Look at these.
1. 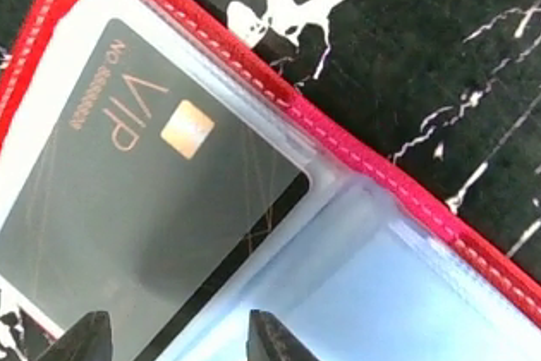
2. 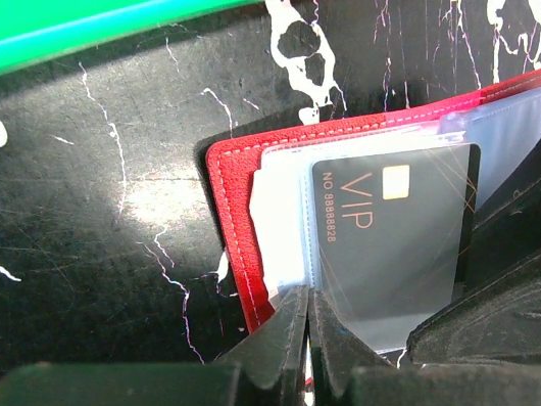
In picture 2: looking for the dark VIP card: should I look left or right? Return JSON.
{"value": "right"}
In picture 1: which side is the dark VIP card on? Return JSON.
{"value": "left"}
